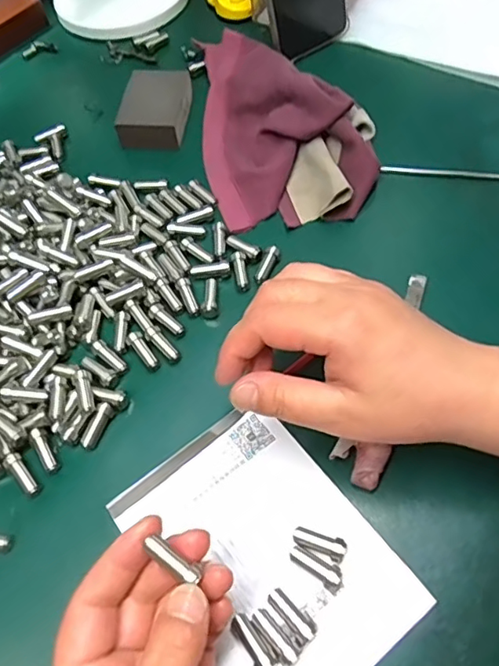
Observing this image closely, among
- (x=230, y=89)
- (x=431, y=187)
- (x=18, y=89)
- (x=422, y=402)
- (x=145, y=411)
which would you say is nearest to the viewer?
(x=422, y=402)

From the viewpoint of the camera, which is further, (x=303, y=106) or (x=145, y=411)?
(x=303, y=106)

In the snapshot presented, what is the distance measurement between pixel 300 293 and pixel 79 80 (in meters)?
0.37

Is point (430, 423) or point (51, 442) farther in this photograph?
point (51, 442)

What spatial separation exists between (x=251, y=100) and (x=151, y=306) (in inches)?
7.49

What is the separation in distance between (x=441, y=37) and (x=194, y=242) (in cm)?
33.6

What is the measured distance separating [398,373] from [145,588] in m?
0.14

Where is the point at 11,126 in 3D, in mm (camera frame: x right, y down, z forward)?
(-213, -185, 482)

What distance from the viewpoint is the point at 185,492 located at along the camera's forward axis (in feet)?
1.00

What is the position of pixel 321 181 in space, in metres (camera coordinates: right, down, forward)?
(0.051, -0.108, 0.391)

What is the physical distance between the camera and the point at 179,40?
51.6cm

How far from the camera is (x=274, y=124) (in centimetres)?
41.3

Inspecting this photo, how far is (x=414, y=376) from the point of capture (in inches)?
9.53

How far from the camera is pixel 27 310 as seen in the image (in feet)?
1.17

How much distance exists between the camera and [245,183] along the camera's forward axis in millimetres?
405

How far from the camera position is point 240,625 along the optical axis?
0.27 meters

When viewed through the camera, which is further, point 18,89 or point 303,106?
point 18,89

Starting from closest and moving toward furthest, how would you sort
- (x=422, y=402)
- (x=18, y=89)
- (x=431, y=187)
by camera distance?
(x=422, y=402)
(x=431, y=187)
(x=18, y=89)

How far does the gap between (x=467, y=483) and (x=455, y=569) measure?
0.142ft

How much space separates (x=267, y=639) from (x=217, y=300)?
0.20 meters

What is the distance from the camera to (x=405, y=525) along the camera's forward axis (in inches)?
11.33

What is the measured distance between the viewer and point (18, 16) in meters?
0.52

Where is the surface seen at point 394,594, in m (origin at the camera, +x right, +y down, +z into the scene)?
(0.070, 0.127, 0.273)
